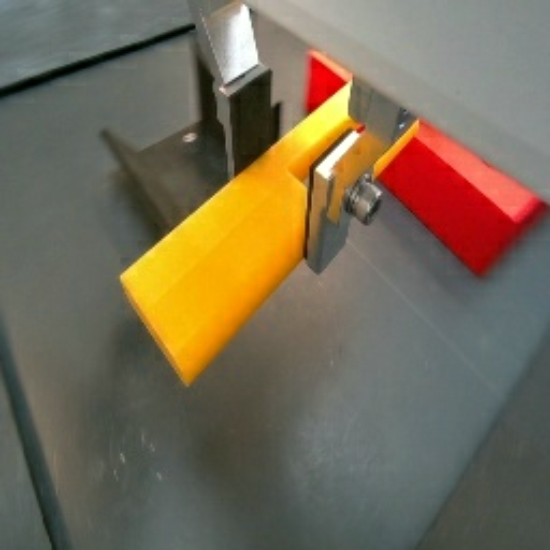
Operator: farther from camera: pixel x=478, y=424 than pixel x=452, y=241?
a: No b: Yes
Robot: a
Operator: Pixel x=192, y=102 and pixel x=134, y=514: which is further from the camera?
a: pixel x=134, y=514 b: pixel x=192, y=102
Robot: b
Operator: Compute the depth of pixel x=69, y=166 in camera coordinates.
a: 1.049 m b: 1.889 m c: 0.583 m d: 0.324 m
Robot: d
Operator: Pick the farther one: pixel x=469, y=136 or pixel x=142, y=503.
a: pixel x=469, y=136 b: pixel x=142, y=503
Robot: b
